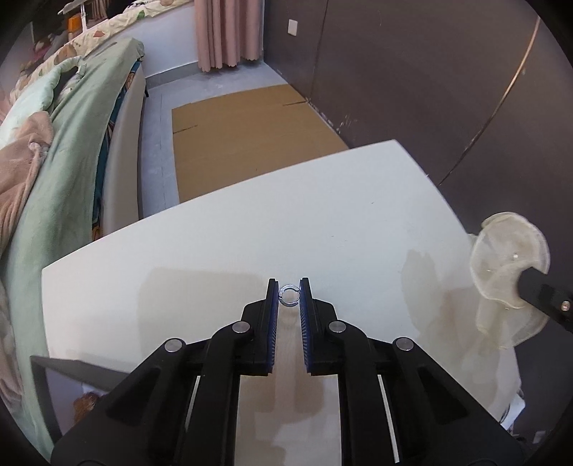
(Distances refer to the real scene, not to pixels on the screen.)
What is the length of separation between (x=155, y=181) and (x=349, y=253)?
2.672 ft

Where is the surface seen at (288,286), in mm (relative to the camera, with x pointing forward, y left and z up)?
(147, -1, -38)

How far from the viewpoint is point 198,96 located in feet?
3.299

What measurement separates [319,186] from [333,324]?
5.24 inches

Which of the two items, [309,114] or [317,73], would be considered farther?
[309,114]

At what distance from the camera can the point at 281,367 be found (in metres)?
0.124

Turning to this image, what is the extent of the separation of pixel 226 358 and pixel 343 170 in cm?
18.5

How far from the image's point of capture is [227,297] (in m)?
0.143

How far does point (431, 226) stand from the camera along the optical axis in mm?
178

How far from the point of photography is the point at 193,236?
160mm

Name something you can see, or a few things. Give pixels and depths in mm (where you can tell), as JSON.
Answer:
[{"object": "dark wall", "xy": [429, 72], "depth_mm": 374}, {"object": "small silver open ring", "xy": [289, 296]}, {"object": "white table", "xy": [250, 229], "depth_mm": 166}, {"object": "green blanket", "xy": [68, 172]}, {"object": "pouch", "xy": [508, 272]}]

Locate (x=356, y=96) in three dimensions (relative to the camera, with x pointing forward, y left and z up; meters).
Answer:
(0.687, -0.261, 0.499)

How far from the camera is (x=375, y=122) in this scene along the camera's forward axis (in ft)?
2.164

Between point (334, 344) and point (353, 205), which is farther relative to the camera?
point (353, 205)

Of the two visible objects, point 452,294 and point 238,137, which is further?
point 238,137

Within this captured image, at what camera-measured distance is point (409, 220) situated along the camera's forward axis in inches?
7.07

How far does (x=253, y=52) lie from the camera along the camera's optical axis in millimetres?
1109

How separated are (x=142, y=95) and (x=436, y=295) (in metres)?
1.367
